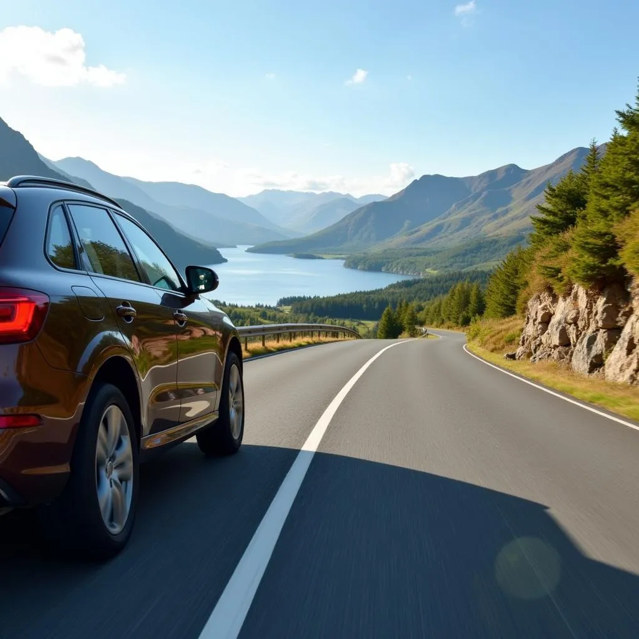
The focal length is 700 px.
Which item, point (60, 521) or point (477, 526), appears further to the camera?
point (477, 526)

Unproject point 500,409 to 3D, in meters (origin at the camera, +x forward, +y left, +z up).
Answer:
(10.45, -2.68, -1.34)

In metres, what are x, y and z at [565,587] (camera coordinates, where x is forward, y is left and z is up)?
(3.35, -1.17, -1.28)

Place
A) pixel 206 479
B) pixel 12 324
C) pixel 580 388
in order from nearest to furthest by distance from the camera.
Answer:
1. pixel 12 324
2. pixel 206 479
3. pixel 580 388

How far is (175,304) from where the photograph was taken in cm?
492

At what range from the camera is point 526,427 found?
865cm

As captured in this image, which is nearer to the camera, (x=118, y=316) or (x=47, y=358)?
(x=47, y=358)

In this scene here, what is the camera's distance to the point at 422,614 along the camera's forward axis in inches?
117

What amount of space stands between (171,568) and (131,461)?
2.13ft

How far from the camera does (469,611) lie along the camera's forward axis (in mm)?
3020

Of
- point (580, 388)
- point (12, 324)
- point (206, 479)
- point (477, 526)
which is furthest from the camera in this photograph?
point (580, 388)

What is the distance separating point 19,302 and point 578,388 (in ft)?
42.8

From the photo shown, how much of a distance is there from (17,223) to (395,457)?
4.19 meters

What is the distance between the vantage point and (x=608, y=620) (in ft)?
9.75

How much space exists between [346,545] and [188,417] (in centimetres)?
157

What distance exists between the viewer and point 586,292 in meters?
22.8

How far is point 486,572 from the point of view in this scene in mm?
3506

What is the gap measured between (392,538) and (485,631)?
48.5 inches

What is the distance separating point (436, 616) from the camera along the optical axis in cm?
295

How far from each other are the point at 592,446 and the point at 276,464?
3596mm

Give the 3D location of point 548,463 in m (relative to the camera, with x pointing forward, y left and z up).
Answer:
(6.41, -2.08, -1.31)

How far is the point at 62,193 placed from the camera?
3918 millimetres

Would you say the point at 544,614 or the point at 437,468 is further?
the point at 437,468
